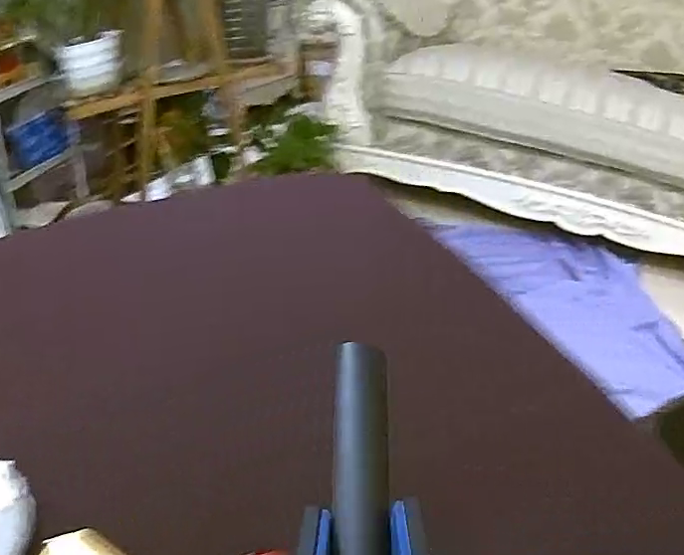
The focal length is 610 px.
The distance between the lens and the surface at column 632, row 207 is 153.7 centimetres.
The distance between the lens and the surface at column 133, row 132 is 151.6 centimetres.
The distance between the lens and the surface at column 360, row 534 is 10.5 centimetres.
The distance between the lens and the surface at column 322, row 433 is 24.5 centimetres.
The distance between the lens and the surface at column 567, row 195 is 161.2 centimetres.
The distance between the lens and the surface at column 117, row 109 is 146.9 centimetres.
